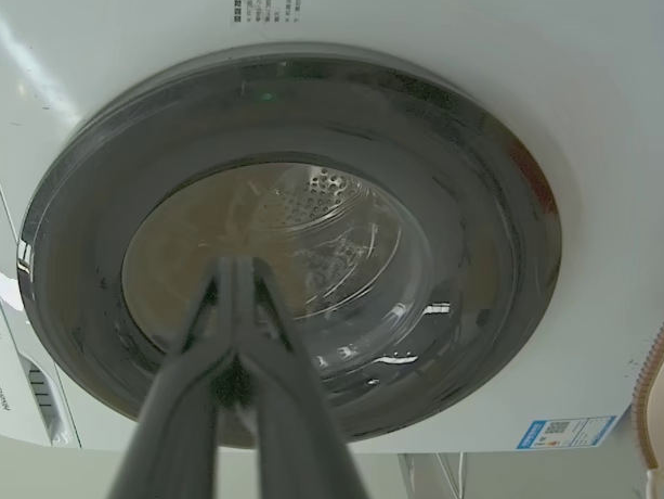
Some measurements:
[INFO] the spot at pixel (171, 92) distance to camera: 34.5cm
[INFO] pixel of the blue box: Blue box not visible
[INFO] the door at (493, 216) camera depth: 47.1cm
